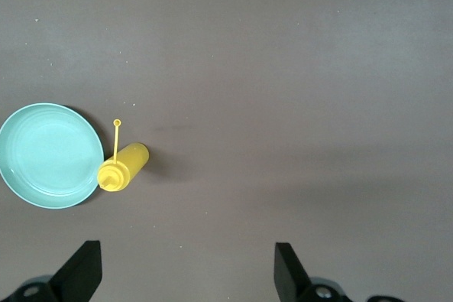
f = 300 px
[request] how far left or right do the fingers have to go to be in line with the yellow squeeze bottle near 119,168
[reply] The off-center distance of the yellow squeeze bottle near 119,168 from the gripper centerline is 11.5 cm to the left.
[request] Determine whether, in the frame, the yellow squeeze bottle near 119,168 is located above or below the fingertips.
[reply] The yellow squeeze bottle near 119,168 appears above the fingertips in the frame.
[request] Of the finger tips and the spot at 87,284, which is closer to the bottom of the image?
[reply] The spot at 87,284 is closer to the bottom edge than the finger tips.
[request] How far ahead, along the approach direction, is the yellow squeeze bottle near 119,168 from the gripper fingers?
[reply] Depth-wise, along the approach, the yellow squeeze bottle near 119,168 lies in front of the fingers by 25.4 cm.
